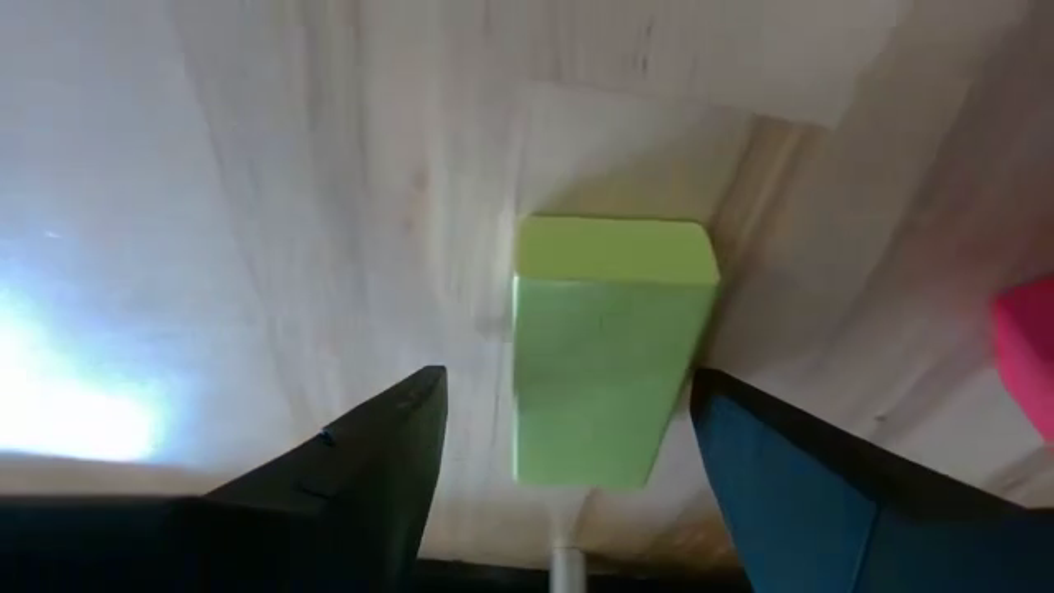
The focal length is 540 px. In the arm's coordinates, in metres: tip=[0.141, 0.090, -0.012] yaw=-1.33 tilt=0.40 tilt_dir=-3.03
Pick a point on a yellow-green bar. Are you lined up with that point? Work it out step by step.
Yellow-green bar: pixel (608, 348)
Where the gripper would land: (579, 394)
Offset right in the picture ≈ 0.003 m
Offset up in the picture ≈ 0.026 m
Picture right, in the arm's axes = (cos(yaw), sin(yaw)) = (cos(-1.33), sin(-1.33)) = (0.238, -0.971)
Picture up, in the arm's axes = (-sin(yaw), cos(yaw)) = (0.971, 0.238)
Move = offset right · picture right + offset up · picture up = 0.003 · (0.238, -0.971) + 0.026 · (0.971, 0.238) = (0.026, 0.003) m
Goal = tip + move = (0.141, 0.090) + (0.026, 0.003) = (0.167, 0.093) m
Distance to move = √(0.026² + 0.003²) = 0.026 m
Lined up (within 0.02 m)? 0.026 ≥ 0.02, so no
